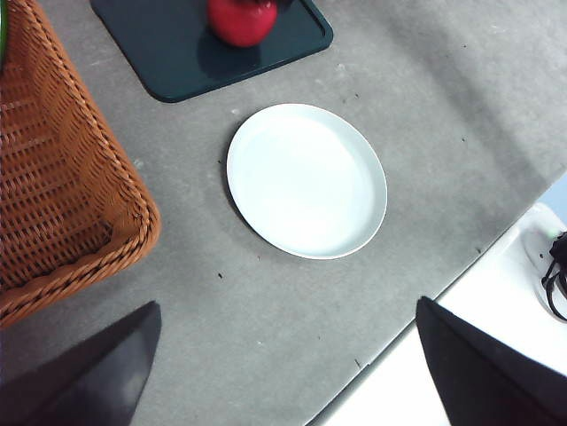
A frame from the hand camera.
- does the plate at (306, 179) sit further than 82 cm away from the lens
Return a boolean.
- False
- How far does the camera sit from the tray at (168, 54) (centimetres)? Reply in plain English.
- The camera sees the tray at (168, 54) at a depth of 45.6 cm.
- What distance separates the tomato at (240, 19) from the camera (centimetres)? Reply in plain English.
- The tomato at (240, 19) lies at roughly 45.0 cm from the camera.
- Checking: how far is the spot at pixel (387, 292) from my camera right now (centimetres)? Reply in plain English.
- From where the picture was taken, the spot at pixel (387, 292) is about 43.8 cm away.
